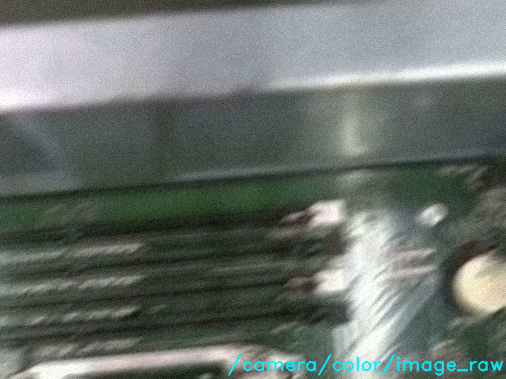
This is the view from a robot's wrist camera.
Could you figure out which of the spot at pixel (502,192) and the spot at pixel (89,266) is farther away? the spot at pixel (502,192)
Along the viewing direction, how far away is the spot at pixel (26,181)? Estimated at 16.2 cm.
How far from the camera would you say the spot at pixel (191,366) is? Its depth is about 18.9 cm.
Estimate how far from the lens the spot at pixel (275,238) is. Roughly 19.7 cm.
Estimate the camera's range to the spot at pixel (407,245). That's 20.9 cm.
